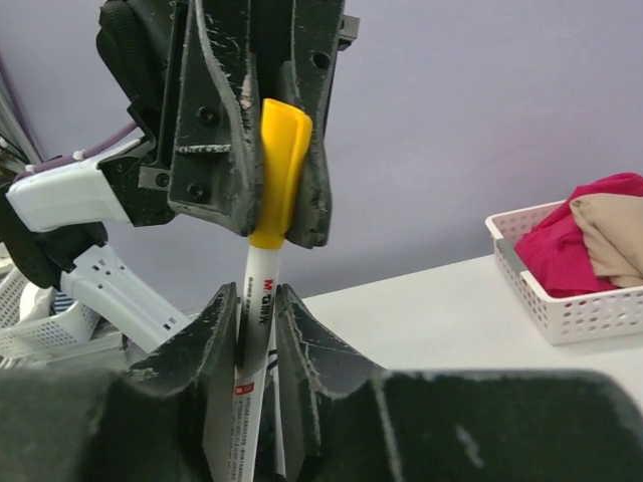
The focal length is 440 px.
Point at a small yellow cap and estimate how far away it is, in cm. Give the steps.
Pixel: (285, 123)
Edges: (274, 248), (288, 104)
Apparent size = sqrt((288 - 274)^2 + (248 - 104)^2) = 145 px
True size: about 4.0 cm
Distance = focal length * true size / apparent size = 440 * 4.0 / 145 = 12.1 cm
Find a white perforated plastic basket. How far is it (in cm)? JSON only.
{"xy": [634, 310], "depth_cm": 49.8}
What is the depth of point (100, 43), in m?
0.27
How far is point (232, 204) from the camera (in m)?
0.12
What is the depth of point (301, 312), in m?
0.11
